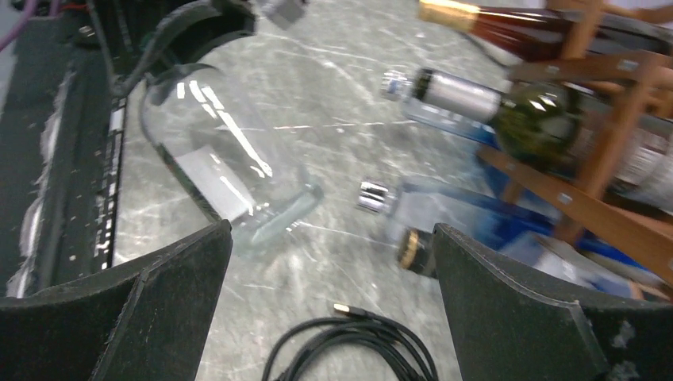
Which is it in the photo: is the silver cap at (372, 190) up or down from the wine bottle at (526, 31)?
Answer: down
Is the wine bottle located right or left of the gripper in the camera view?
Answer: right
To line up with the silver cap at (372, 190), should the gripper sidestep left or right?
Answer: right
